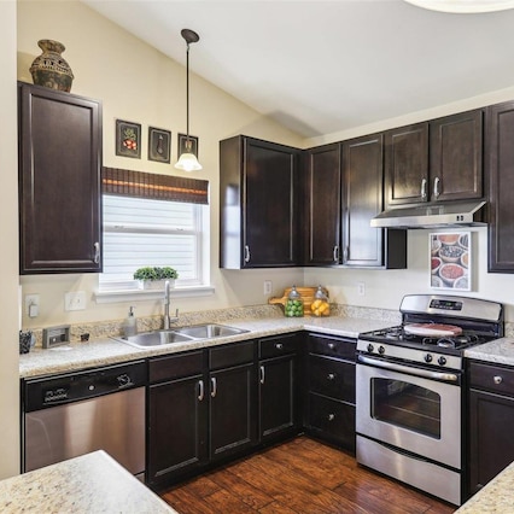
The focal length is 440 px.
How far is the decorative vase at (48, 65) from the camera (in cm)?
249.8
